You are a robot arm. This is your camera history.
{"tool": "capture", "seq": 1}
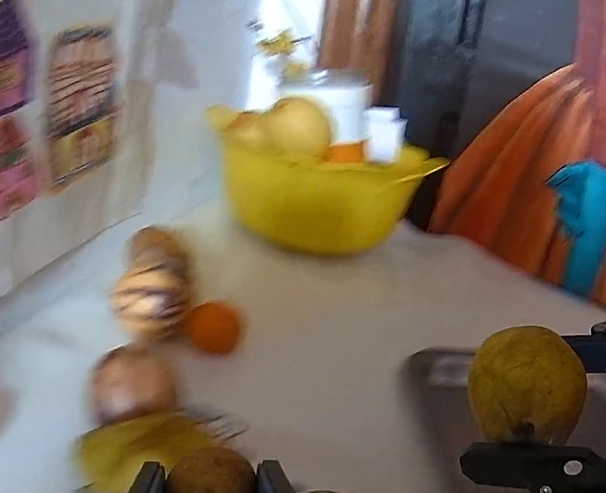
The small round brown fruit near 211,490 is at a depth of 4.7 inches.
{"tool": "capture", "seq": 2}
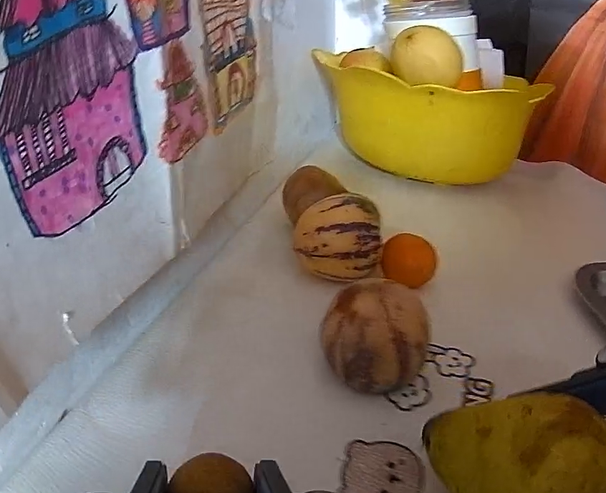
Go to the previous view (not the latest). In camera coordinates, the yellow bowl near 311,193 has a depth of 16.7 inches.
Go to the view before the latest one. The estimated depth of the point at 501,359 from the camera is 8.1 inches.
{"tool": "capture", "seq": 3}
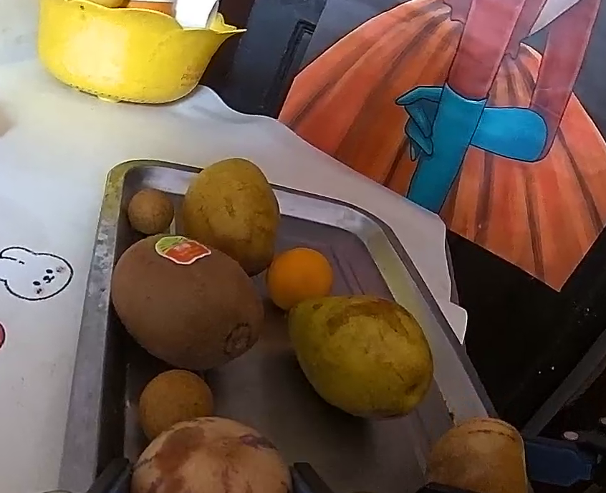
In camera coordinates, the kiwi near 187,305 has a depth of 7.5 inches.
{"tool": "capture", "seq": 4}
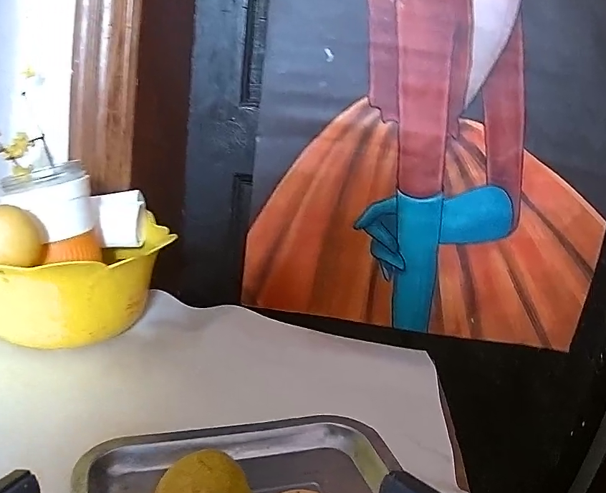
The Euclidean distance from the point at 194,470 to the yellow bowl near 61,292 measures 8.6 inches.
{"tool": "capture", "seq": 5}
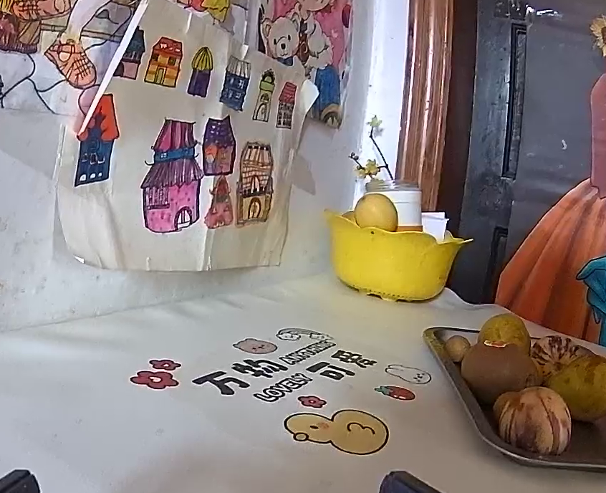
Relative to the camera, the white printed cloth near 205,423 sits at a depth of 11.2 inches.
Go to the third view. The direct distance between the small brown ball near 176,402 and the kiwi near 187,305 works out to 1.5 inches.
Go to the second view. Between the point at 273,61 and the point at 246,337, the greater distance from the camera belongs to the point at 273,61.
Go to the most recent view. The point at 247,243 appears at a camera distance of 24.8 inches.
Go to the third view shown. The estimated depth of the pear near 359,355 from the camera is 8.2 inches.
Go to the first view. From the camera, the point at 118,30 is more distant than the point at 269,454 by 2.9 inches.
